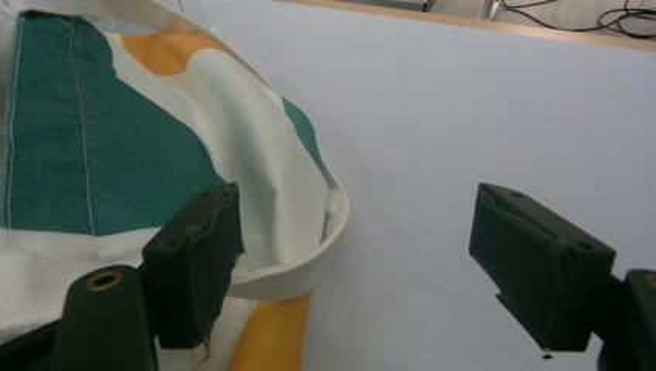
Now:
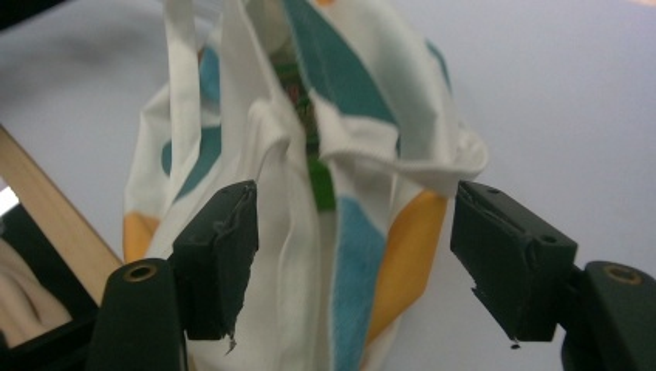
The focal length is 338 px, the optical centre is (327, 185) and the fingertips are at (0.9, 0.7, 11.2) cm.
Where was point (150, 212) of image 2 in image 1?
out of view
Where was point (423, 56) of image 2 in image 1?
[267, 120]
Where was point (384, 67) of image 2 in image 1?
[233, 136]
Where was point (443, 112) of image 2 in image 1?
[283, 185]
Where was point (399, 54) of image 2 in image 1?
[243, 122]
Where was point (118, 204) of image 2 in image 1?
out of view
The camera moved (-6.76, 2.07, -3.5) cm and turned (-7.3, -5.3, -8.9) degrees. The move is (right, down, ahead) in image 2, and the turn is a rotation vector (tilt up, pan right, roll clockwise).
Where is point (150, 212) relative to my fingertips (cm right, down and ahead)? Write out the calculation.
Same point in image 1: out of view, so can't triangulate
Depth by eye ≈ 26.2 cm
Right of the camera = (x - centre x) * depth / focal length = (150 - 327) * 26.2 / 338 = -13.7 cm
Down from the camera = (y - centre y) * depth / focal length = (212 - 185) * 26.2 / 338 = 2.1 cm
From the fingertips = (right, down, depth) - fingertips = (-13.7, 2.1, 26.2) - (0.9, 0.7, 11.2) = (-14.6, 1.4, 15.0) cm
Between the fingers? no
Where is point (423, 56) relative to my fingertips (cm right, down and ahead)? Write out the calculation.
Same point in image 1: (267, 120)
Lens distortion: small
Without the rotation = (267, 120) rotated by (7.3, 5.3, 8.9) degrees = (312, 69)
Disparity in x = 312 - 423 = -111 px
Pixels from centre = 312 - 327 = -15 px
Depth = (focal length * move right - pixels from centre * move ahead) / disparity = (338 * (-6.76) - (-15) * (-3.5)) / (-111) = (-2284.88 - 52.5) / (-111) = -2337.38 / (-111) = 21.1 cm
Right of the camera = (x - centre x) * depth / focal length = (423 - 327) * 21.1 / 338 = 6.0 cm
Down from the camera = (y - centre y) * depth / focal length = (56 - 185) * 21.1 / 338 = -8.1 cm
From the fingertips = (right, down, depth) - fingertips = (6.0, -8.1, 21.1) - (0.9, 0.7, 11.2) = (5.1, -8.8, 9.9) cm
Between the fingers? no
